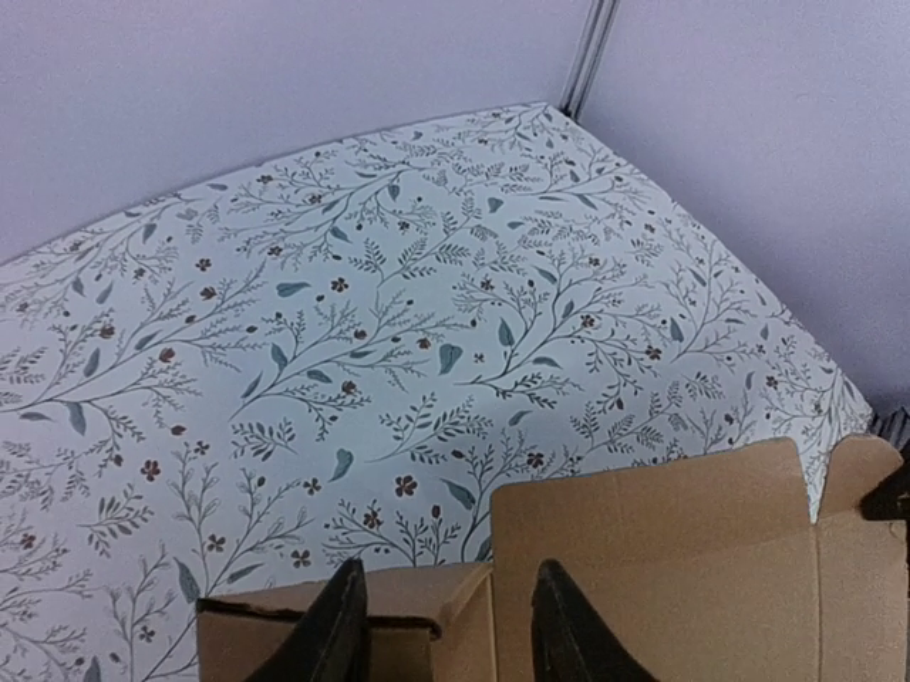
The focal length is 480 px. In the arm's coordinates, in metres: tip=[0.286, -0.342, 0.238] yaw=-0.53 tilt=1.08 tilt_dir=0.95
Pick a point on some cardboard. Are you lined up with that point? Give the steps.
Cardboard: pixel (697, 554)
Spot straight below the gripper: (388, 624)
Error right in the image ≈ 0.132 m
Error up in the image ≈ 0.020 m
Image right, in the arm's axes = (cos(yaw), sin(yaw)) = (cos(-0.53), sin(-0.53)) = (0.863, -0.506)
Image up, in the arm's axes = (-sin(yaw), cos(yaw)) = (0.506, 0.863)
Move = error right × image right + error up × image up = 0.132 × (0.863, -0.506) + 0.020 × (0.506, 0.863) = (0.124, -0.050) m
Target = tip + move = (0.286, -0.342) + (0.124, -0.050) = (0.410, -0.392) m
Distance to move = √(0.124² + (-0.050)²) = 0.134 m
Lined up (within 0.02 m)? 0.134 ≥ 0.02, so no
